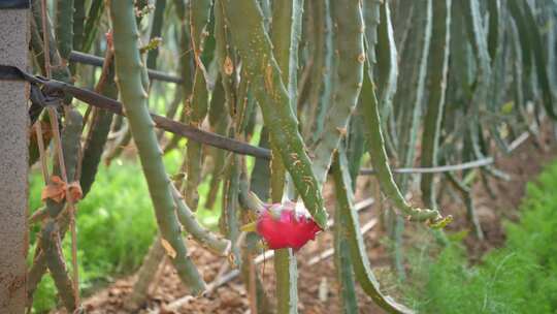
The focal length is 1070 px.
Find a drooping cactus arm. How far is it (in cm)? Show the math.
Location: (383, 157)
Endpoints: (364, 75), (412, 219)
Apparent size = sqrt((412 - 364)^2 + (219 - 75)^2) = 152 px
True size: about 25.7 cm
Distance = focal length * true size / apparent size = 1070 * 25.7 / 152 = 180.9 cm
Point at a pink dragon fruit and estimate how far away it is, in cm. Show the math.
Location: (286, 226)
Endpoints: (257, 220), (320, 230)
Apparent size = sqrt((320 - 257)^2 + (230 - 220)^2) = 64 px
True size: about 9.2 cm
Distance = focal length * true size / apparent size = 1070 * 9.2 / 64 = 153.8 cm
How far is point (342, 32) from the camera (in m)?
1.697
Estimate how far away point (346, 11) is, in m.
1.689
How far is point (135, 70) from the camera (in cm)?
149.0
